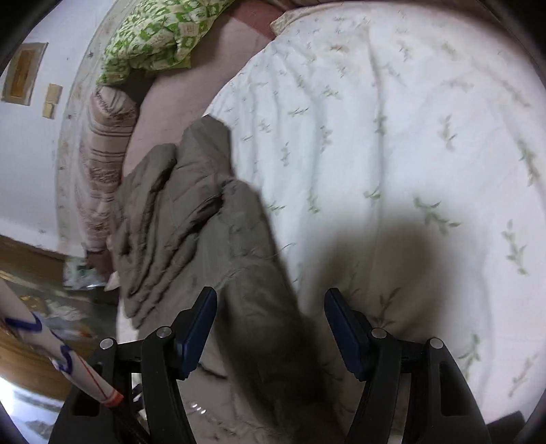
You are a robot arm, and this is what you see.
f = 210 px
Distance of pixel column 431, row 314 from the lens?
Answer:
Approx. 2.5 in
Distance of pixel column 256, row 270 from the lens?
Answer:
Approx. 5.0 in
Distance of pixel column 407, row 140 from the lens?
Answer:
Approx. 3.2 in
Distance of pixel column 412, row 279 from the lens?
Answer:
Approx. 2.8 in
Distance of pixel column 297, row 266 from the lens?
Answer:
Approx. 5.3 in
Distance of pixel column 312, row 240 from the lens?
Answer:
Approx. 5.0 in
